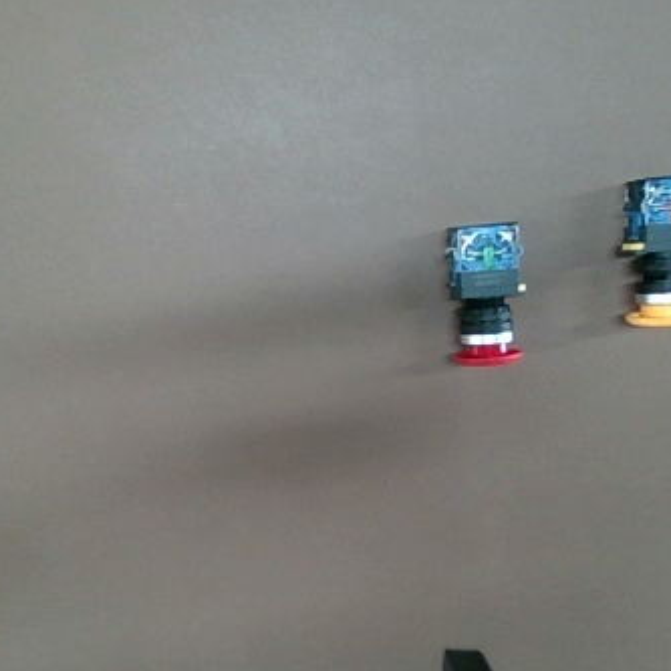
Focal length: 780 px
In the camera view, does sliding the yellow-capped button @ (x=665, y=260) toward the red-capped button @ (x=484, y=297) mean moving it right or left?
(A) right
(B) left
(B) left
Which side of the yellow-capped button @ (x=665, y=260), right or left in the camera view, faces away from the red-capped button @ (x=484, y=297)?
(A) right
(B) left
(A) right
